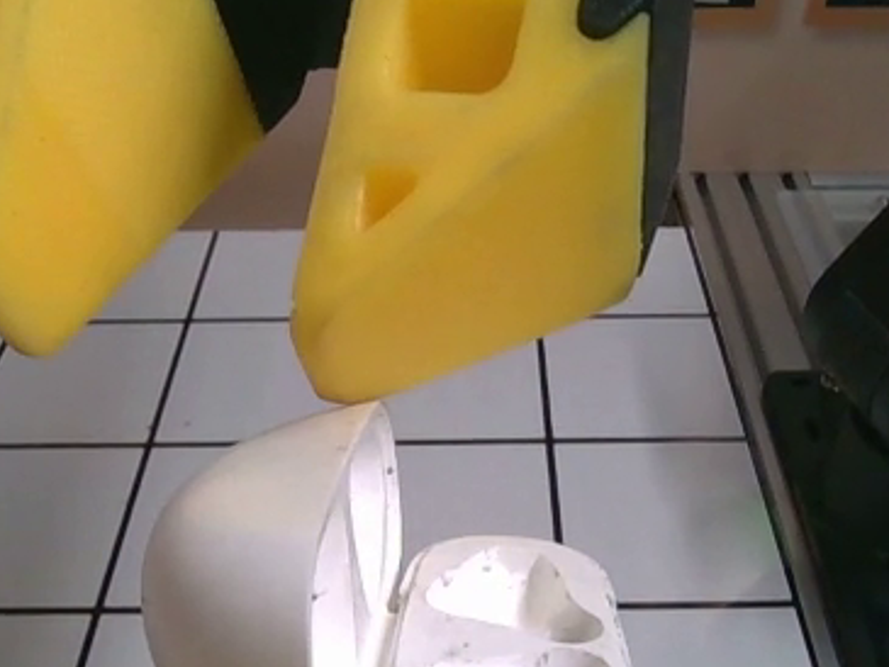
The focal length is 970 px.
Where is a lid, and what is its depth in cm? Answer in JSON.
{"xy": [274, 551], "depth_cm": 6.6}
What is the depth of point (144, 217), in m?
0.11
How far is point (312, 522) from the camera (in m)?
0.07
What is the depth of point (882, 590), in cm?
40.6
